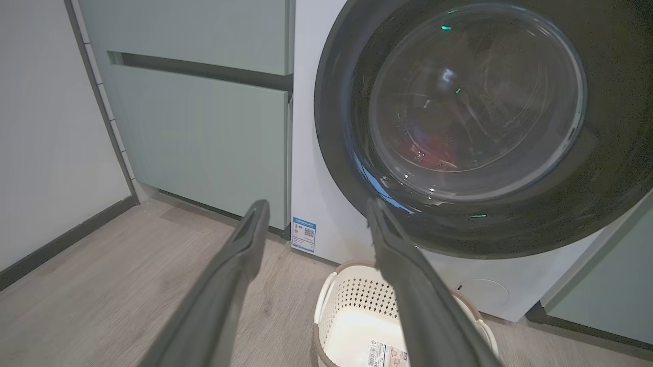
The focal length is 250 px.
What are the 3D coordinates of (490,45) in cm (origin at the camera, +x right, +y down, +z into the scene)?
(24.3, -19.3, 36.0)

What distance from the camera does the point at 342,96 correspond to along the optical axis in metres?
0.44

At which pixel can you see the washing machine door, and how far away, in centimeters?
(336,128), 47.2 centimeters

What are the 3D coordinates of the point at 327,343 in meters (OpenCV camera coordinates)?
(0.005, 0.369, 0.548)

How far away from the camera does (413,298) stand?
67 millimetres

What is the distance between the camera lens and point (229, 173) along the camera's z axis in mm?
690

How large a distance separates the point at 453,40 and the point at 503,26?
0.216 ft

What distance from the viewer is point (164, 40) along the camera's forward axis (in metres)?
0.54

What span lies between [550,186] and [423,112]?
23.3 cm

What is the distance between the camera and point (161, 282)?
2.265ft

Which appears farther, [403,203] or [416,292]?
[403,203]

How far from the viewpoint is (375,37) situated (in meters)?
0.39

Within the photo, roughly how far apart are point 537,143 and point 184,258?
0.91m

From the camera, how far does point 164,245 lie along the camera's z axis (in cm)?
80.3

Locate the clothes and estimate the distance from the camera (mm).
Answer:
(428, 152), 484 mm

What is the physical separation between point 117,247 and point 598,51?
1193 mm

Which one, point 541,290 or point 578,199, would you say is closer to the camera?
point 578,199

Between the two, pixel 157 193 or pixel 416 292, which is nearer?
pixel 416 292

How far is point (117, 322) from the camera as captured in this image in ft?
1.95
